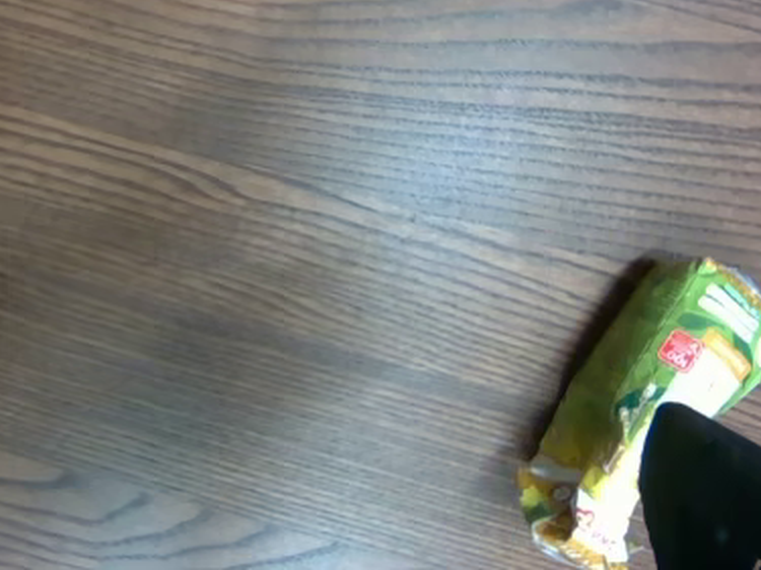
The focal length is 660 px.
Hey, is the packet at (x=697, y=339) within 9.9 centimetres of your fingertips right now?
no
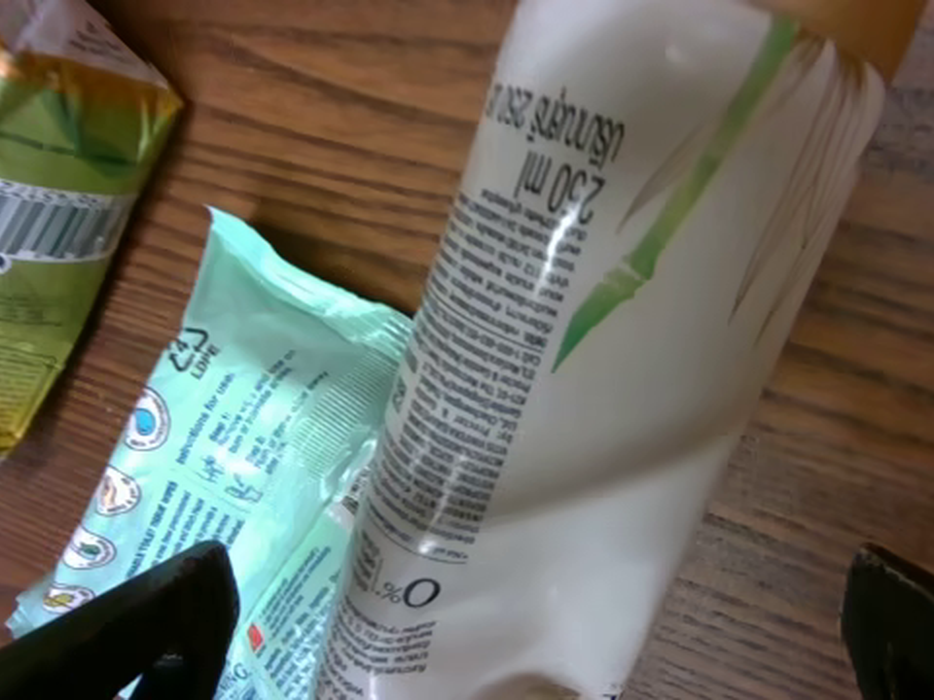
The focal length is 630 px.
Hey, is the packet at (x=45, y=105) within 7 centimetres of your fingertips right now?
no
